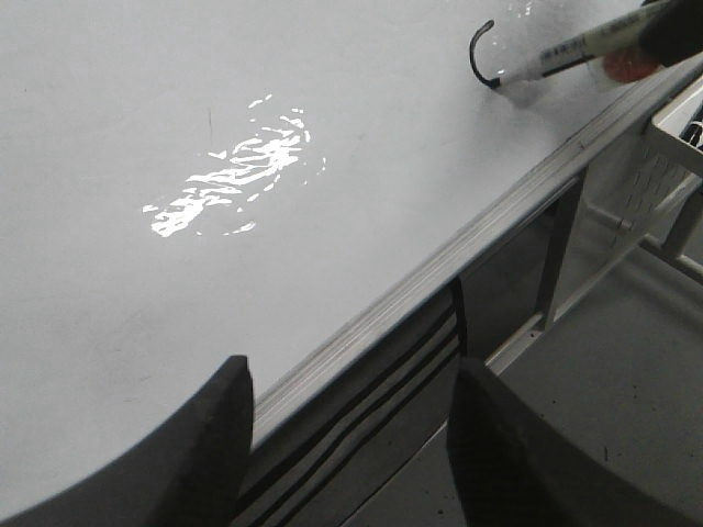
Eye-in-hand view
The spot at <653, 327>: less than 66 centimeters from camera? Return JSON.
Answer: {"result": false}
Find the depth of the spot at <187, 85>. Measure in cm. Return JSON.
Answer: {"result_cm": 25.0}
Tell me how far it is between the spot at <656, 77> and the spot at <653, 327>. Measure in cm. Return JSON.
Answer: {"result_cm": 91.6}
Work out which of the spot at <625, 390> and the spot at <456, 406> is closer to the camera. Return JSON.
Answer: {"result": "spot at <456, 406>"}
What's the distance from my viewpoint to the spot at <186, 199> (cm)? Return JSON.
Answer: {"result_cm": 25.4}
Given 10 centimeters, is the spot at <656, 77> nearer the camera than that? Return JSON.
Answer: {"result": false}
